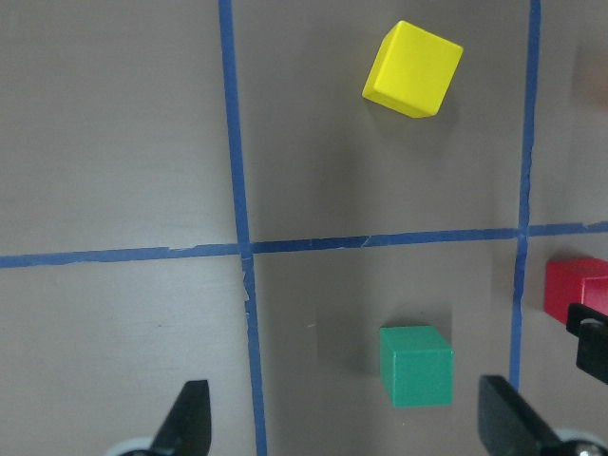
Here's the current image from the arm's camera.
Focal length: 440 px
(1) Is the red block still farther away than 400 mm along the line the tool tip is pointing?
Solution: No.
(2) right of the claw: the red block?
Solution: Yes.
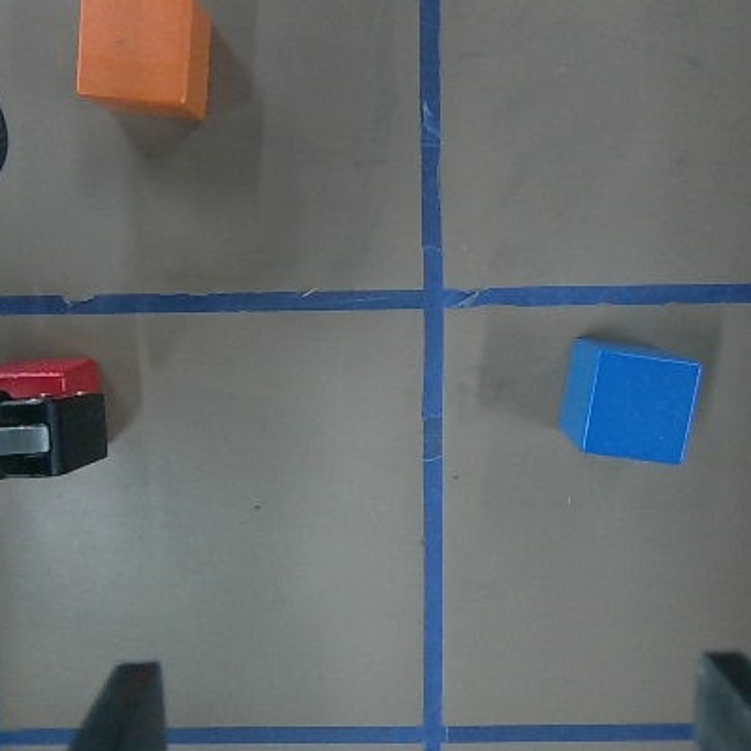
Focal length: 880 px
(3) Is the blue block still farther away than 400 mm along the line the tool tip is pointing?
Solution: No.
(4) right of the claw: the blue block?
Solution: Yes.
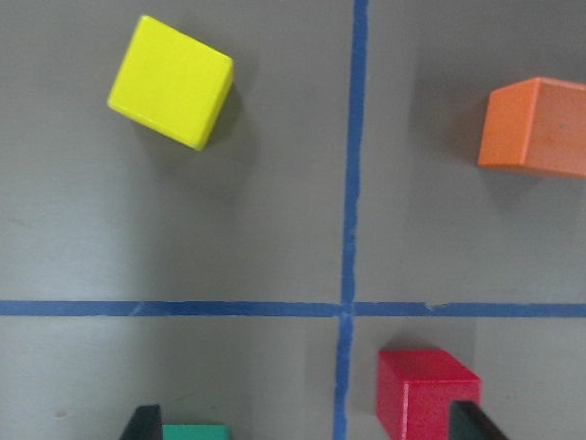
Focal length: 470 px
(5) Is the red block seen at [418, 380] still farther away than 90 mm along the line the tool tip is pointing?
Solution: Yes.
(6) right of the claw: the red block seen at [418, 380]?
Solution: Yes.
